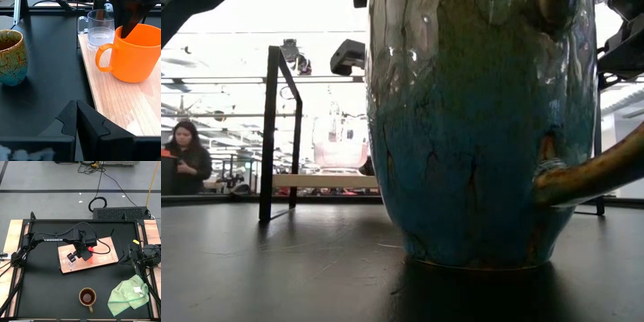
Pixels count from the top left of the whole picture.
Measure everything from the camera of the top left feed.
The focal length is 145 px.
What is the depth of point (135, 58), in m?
0.240
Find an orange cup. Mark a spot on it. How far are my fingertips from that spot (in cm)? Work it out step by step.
Where the fingertips would meet: at (76, 105), depth ≈ 10.9 cm
Orange cup: at (137, 51), depth ≈ 23.0 cm
Forward = object depth - fingertip depth = 23.0 - 10.9 = 12.1 cm
Right of the fingertips ≈ 11.1 cm
Down from the fingertips ≈ -6.6 cm
Straight-line distance = sqrt(forward^2 + right^2 + down^2) = sqrt(12.1^2 + 11.1^2 + (-6.6)^2) = 17.7 cm
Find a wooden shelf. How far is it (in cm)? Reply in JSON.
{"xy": [150, 107], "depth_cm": 25.3}
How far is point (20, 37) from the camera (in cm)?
32.8
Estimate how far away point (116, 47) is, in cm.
25.6
